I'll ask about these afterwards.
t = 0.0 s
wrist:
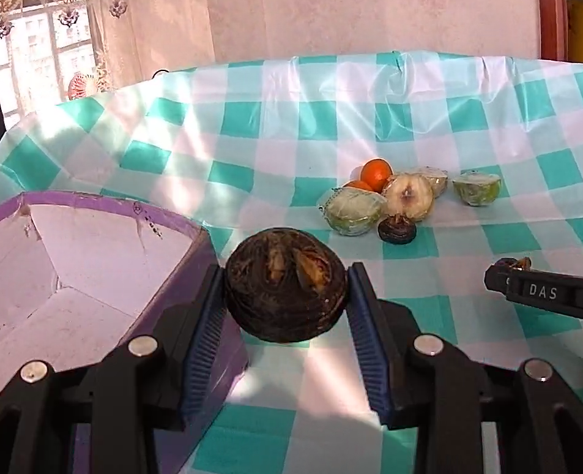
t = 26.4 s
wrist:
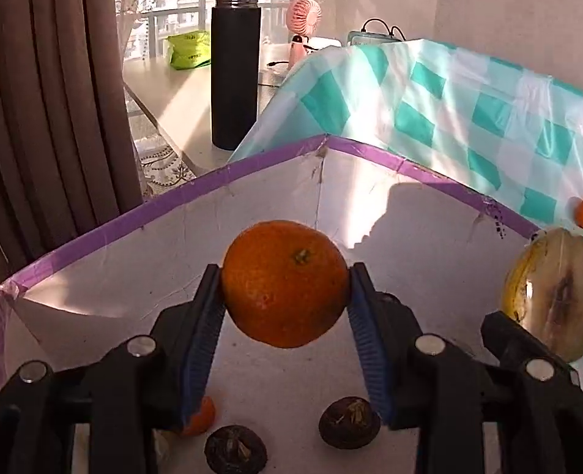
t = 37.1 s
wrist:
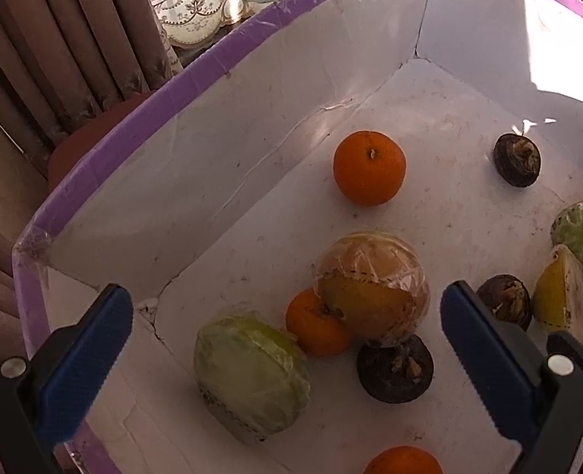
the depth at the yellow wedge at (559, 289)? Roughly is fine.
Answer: Its depth is about 162 mm.
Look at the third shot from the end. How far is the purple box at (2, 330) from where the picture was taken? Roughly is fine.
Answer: The depth is 293 mm.
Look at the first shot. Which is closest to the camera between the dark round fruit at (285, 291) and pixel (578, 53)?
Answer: The dark round fruit at (285, 291) is closer to the camera.
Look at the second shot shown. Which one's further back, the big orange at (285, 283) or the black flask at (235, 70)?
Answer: The black flask is the more distant one.
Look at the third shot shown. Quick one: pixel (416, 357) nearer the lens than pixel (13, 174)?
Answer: Yep.
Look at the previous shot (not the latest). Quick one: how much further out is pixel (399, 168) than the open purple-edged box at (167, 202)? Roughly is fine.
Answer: Looks like 50 mm.
